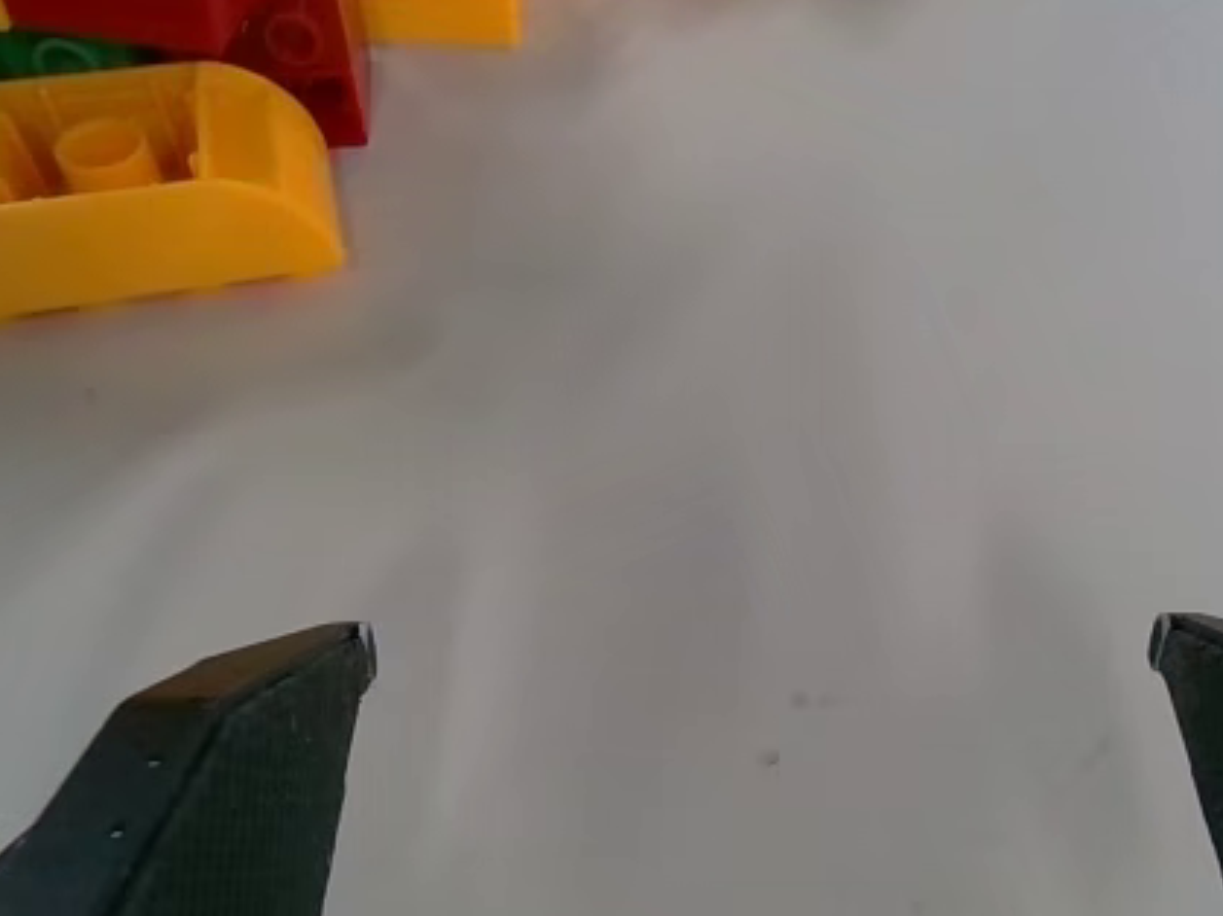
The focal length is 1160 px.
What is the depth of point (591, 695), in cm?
14.8
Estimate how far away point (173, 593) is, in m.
0.148
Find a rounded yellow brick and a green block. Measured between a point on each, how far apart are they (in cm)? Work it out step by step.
Rounded yellow brick: at (124, 199), depth ≈ 15.3 cm
Green block: at (13, 53), depth ≈ 16.0 cm
Gap in the image plane ≈ 3.0 cm
Depth gap = 16.0 - 15.3 = 0.7 cm
Distance = sqrt(gap in the image plane^2 + depth gap^2) = sqrt(3.0^2 + 0.7^2) = 3.1 cm
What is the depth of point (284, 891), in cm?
8.2
